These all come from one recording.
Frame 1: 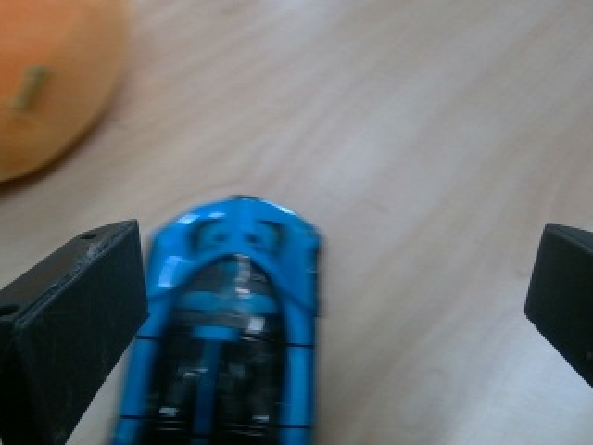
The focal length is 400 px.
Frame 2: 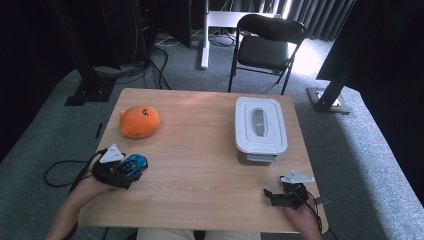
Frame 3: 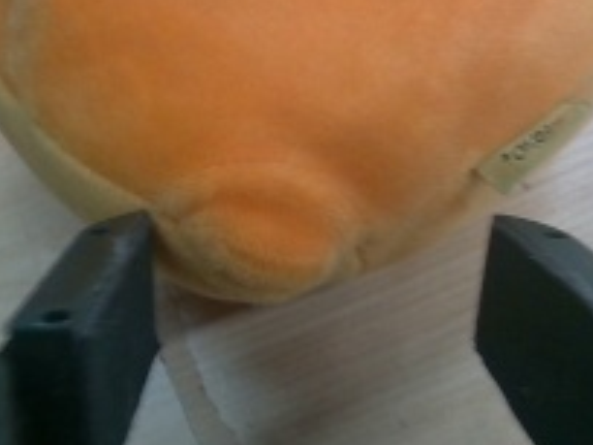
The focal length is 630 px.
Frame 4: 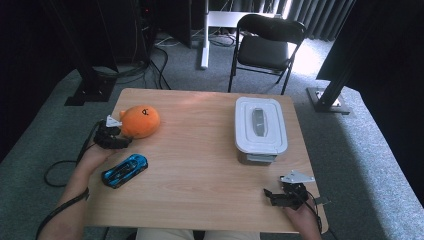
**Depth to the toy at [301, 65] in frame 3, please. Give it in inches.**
Approximately 4.6 inches

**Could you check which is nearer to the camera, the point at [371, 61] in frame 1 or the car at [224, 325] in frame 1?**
The car at [224, 325] in frame 1

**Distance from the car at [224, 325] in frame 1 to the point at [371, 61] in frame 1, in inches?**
Approximately 6.6 inches

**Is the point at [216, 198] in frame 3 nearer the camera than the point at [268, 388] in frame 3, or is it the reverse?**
The point at [216, 198] in frame 3

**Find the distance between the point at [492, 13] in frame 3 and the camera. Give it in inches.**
Approximately 4.5 inches

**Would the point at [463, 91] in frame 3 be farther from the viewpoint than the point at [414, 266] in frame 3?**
No

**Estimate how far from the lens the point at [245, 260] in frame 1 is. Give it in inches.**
Approximately 5.8 inches

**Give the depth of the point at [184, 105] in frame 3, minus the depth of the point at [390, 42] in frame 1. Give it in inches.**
-4.6 inches

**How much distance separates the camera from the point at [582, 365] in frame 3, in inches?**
Approximately 3.1 inches

